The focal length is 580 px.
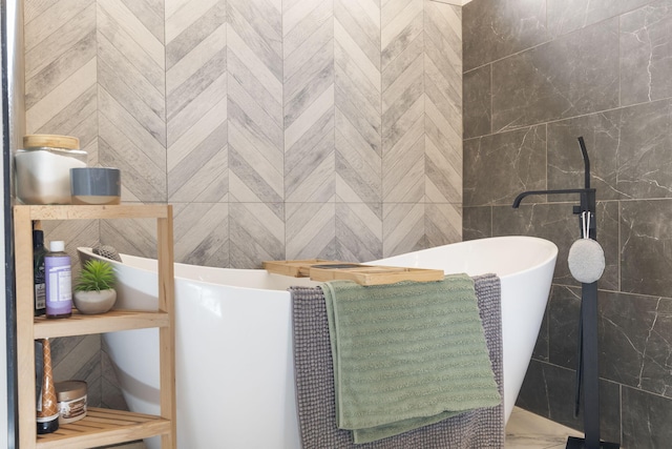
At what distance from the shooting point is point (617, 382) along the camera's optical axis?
229 cm

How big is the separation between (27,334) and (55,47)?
1405 mm

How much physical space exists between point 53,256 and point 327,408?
0.84 metres

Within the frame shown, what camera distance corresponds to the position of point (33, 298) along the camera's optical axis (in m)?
1.34

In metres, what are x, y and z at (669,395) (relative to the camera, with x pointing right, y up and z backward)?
(1.21, -0.62, -2.09)

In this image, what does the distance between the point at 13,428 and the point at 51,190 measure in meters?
0.56

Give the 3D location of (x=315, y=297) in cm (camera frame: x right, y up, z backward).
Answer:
(-6, -21, -163)

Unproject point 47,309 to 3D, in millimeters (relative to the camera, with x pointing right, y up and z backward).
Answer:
(-713, -210, -1424)

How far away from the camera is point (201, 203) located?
8.32ft

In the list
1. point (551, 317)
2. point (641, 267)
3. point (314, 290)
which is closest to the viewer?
point (314, 290)

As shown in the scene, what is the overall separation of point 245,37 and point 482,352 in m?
1.72

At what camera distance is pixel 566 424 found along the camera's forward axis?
8.25 ft

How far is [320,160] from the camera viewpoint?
2785 millimetres

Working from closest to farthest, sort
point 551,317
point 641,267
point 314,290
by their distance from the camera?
point 314,290
point 641,267
point 551,317

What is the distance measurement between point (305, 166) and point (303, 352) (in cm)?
131

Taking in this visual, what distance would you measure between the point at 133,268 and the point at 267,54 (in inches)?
55.0

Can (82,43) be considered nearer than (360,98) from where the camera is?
Yes

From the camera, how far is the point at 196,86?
253 cm

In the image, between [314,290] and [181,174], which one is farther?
[181,174]

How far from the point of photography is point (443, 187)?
311 cm

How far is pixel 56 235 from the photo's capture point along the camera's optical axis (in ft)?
7.49

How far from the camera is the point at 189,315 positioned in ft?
5.20

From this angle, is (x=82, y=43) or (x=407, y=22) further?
(x=407, y=22)
